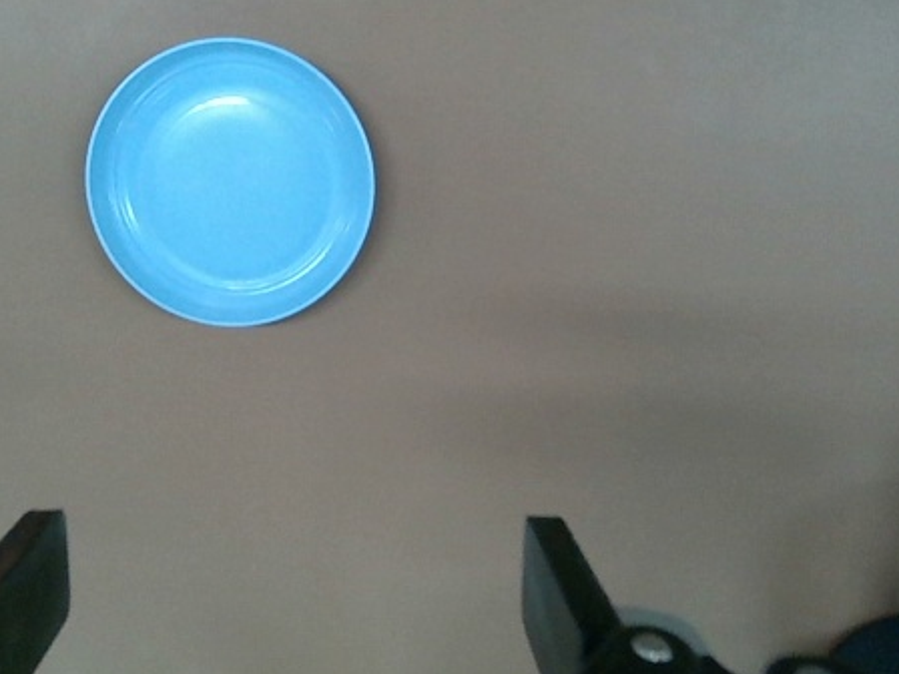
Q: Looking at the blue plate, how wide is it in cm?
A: 19.9
